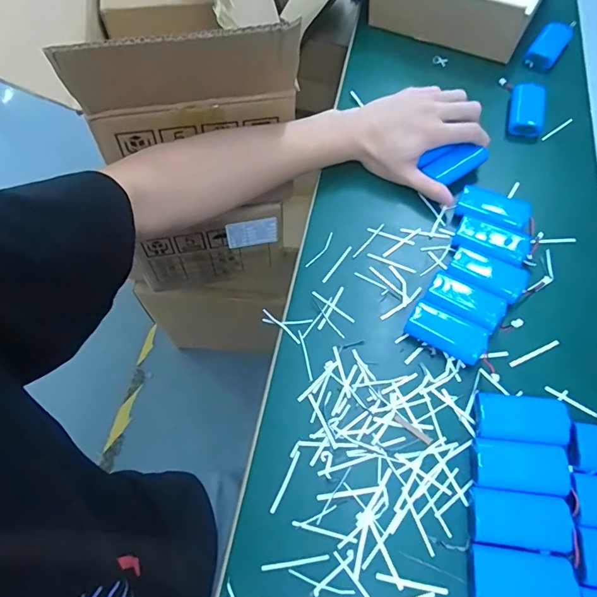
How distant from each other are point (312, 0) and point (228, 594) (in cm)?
85.8

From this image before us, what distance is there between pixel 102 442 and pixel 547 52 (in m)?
1.112

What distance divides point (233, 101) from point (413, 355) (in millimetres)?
309

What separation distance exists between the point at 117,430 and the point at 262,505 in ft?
2.797

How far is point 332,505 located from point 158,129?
396mm

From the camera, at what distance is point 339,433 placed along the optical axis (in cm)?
38.3

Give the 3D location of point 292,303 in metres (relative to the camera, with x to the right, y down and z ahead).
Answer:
(-0.006, 0.005, 0.443)

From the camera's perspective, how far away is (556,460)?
1.150 feet

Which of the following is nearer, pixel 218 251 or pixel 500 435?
pixel 500 435

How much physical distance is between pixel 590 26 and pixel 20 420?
2.653 feet

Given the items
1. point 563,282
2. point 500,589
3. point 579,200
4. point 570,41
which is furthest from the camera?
point 570,41

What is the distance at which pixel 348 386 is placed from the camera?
401mm

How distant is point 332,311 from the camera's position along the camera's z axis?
0.437 m

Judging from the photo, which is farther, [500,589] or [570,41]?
[570,41]

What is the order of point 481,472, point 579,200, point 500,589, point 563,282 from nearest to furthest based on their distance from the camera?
1. point 500,589
2. point 481,472
3. point 563,282
4. point 579,200

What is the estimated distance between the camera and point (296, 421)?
390 millimetres

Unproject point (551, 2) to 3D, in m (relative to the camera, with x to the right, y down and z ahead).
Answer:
(0.347, -0.405, 0.626)

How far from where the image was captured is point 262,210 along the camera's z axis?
61.0cm

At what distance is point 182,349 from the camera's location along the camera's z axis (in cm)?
115.4

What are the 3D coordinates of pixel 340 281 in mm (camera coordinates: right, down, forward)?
(42, -17, 452)

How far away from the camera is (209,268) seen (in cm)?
68.3

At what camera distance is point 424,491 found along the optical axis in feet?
1.175
